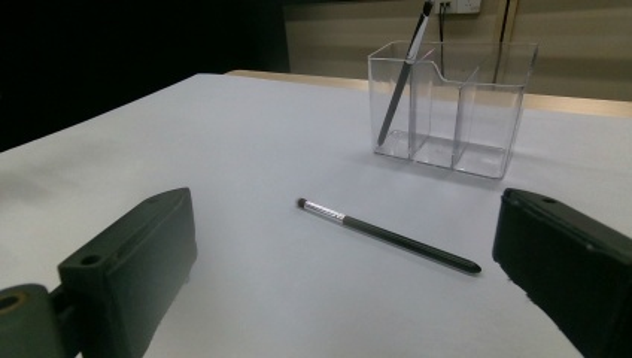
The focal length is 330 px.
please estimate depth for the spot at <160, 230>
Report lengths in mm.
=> 68 mm
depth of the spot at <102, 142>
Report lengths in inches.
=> 18 in
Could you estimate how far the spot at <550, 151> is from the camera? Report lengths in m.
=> 0.31 m
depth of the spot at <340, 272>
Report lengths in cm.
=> 22 cm
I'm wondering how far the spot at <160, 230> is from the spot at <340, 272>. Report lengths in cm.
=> 17 cm
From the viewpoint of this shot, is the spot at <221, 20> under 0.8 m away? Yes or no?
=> no
